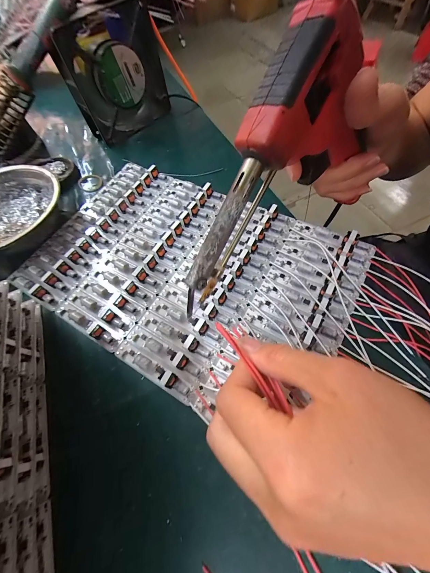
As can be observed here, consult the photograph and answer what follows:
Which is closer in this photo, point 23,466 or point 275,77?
point 275,77

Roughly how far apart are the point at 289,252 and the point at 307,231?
3.0 cm

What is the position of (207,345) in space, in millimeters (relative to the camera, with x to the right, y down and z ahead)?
(-6, 47, 191)

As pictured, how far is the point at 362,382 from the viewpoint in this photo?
0.098m

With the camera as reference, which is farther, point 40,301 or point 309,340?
point 40,301

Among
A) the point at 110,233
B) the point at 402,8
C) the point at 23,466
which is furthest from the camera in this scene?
the point at 402,8

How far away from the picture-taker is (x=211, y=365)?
0.599ft

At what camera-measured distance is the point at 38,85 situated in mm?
539

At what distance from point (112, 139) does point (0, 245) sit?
0.225 metres

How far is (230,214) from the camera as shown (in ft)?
0.467

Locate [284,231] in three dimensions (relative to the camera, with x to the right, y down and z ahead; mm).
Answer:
(69, -54, 235)

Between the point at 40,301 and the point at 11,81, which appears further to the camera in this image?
the point at 11,81

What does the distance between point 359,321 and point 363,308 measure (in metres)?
0.012

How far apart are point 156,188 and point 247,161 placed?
0.171m

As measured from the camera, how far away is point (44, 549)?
0.468ft

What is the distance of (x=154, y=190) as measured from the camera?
280 mm

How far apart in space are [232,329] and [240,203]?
3.90 inches

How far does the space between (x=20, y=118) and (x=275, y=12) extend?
249.8cm

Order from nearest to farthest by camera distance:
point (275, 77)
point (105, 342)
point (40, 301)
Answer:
point (275, 77) < point (105, 342) < point (40, 301)

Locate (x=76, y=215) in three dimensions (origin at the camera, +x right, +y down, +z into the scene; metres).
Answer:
(-0.162, -0.083, 0.279)

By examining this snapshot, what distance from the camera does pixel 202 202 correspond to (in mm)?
256

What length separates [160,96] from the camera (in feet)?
1.153

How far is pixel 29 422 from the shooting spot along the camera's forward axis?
165mm
